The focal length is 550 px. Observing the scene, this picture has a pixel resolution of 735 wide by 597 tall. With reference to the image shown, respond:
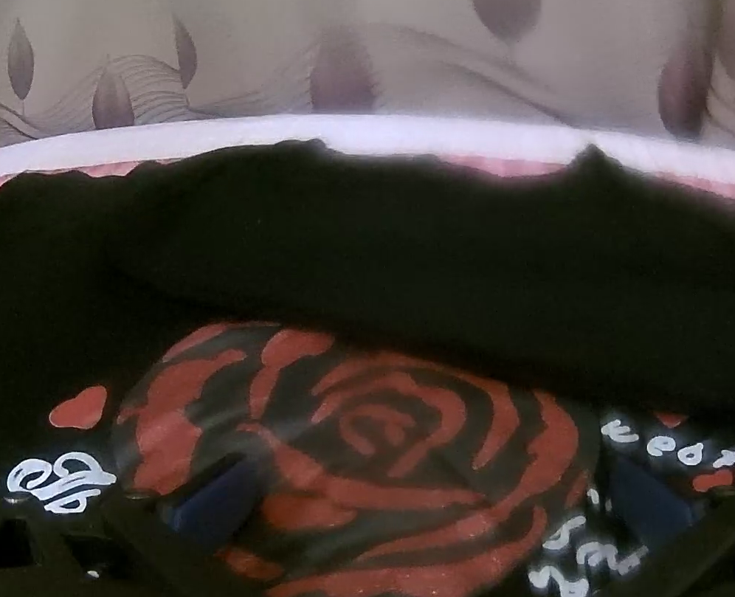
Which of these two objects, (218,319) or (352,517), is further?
(218,319)

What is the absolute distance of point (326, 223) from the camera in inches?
9.71

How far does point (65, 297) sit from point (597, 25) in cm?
38.3

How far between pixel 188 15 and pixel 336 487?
0.422m

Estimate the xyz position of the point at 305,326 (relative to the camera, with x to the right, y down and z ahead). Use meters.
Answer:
(-0.022, 0.010, 0.196)

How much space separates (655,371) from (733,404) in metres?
0.028

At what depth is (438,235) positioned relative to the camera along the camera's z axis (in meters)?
0.232

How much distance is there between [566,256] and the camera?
21.3cm

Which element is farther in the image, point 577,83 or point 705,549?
point 577,83

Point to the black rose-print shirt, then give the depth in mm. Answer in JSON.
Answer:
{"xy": [410, 293], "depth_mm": 202}

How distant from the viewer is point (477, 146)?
0.349 meters

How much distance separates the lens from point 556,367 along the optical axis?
163 millimetres

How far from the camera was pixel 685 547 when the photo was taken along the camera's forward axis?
6.4cm

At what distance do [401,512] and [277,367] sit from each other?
6.9cm

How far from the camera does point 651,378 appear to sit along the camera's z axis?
6.07 inches

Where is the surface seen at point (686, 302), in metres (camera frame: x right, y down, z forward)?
(0.118, 0.000, 0.181)

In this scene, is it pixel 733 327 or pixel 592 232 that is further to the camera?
pixel 592 232

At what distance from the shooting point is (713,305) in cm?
17.7
